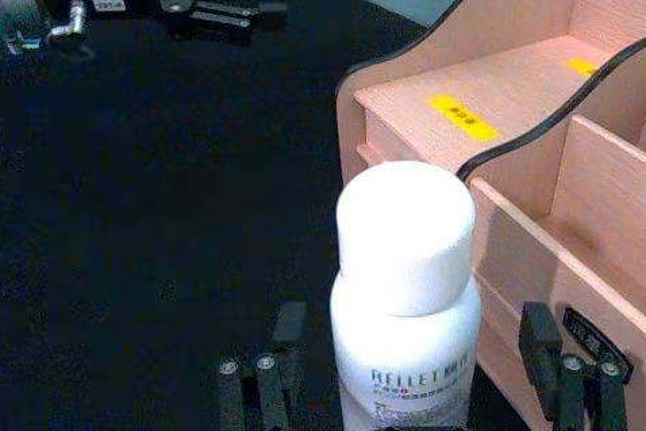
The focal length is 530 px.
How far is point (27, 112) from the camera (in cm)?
46.2
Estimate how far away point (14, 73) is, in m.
0.525
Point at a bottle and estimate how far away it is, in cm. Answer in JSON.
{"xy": [403, 297], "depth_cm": 13.1}
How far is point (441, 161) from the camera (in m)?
0.254
